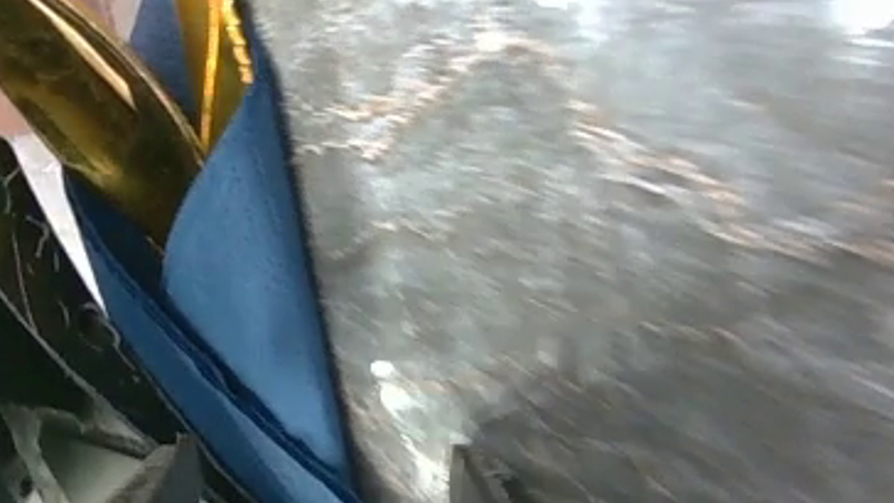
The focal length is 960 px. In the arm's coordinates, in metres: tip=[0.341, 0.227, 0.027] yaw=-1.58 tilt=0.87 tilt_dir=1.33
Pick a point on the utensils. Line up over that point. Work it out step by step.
Utensils: pixel (82, 101)
Where the gripper would land: (410, 412)
Offset right in the image ≈ -0.067 m
Offset up in the image ≈ 0.035 m
Image right, in the arm's axes = (cos(yaw), sin(yaw)) = (cos(-1.58), sin(-1.58)) = (-0.009, -1.000)
Image up, in the arm's axes = (-sin(yaw), cos(yaw)) = (1.000, -0.009)
Move = offset right × image right + offset up × image up = -0.067 × (-0.009, -1.000) + 0.035 × (1.000, -0.009) = (0.036, 0.067) m
New position = tip + move = (0.341, 0.227) + (0.036, 0.067) = (0.377, 0.294) m
Length of the move = √(0.036² + 0.067²) = 0.076 m
Lined up to begin with (within 0.02 m)? 0.076 ≥ 0.02, so no
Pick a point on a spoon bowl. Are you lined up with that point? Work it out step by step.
Spoon bowl: pixel (45, 50)
Where the gripper would land: (410, 412)
Offset right in the image ≈ -0.071 m
Offset up in the image ≈ 0.044 m
Image right, in the arm's axes = (cos(yaw), sin(yaw)) = (cos(-1.58), sin(-1.58)) = (-0.009, -1.000)
Image up, in the arm's axes = (-sin(yaw), cos(yaw)) = (1.000, -0.009)
Move = offset right × image right + offset up × image up = -0.071 × (-0.009, -1.000) + 0.044 × (1.000, -0.009) = (0.045, 0.071) m
New position = tip + move = (0.341, 0.227) + (0.045, 0.071) = (0.386, 0.298) m
Length of the move = √(0.045² + 0.071²) = 0.084 m
Lined up (within 0.02 m)? 0.084 ≥ 0.02, so no
